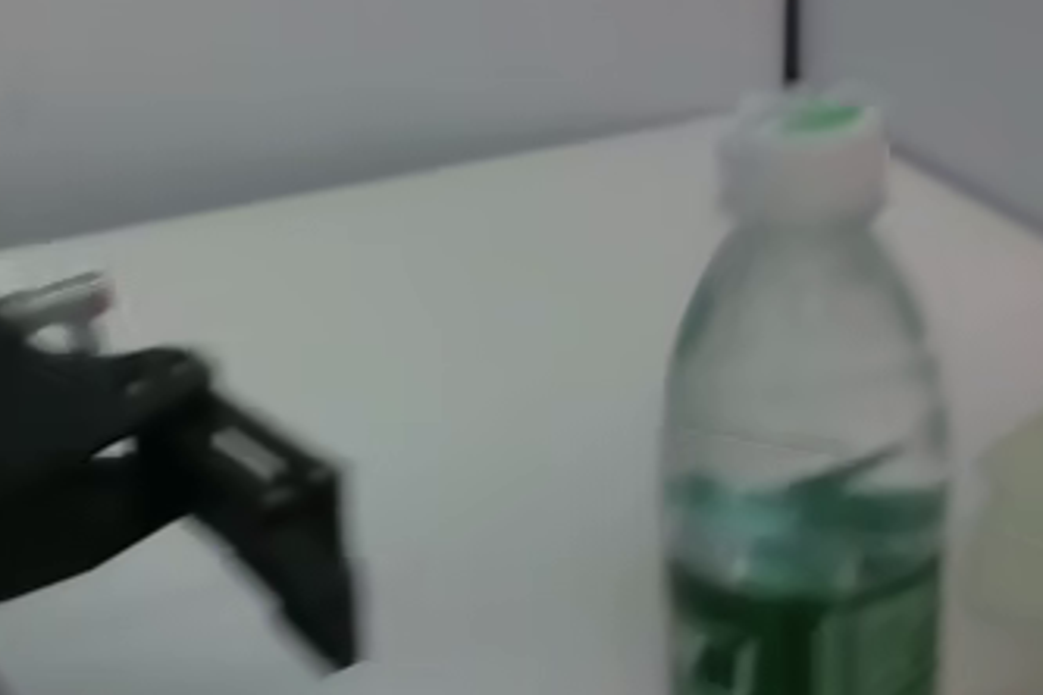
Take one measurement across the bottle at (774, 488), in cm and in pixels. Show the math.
True size: about 5.6 cm
Edge pixels: (665, 488), (944, 488)
Size in pixels = 944 - 665 = 279 px
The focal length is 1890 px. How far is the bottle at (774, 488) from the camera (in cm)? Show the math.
Distance = focal length * true size / size in pixels = 1890 * 5.6 / 279 = 37.9 cm
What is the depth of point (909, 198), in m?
0.794
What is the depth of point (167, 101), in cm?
86.9
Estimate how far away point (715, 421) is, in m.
0.391
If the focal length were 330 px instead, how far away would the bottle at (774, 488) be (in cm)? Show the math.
Distance = focal length * true size / size in pixels = 330 * 5.6 / 279 = 6.6 cm
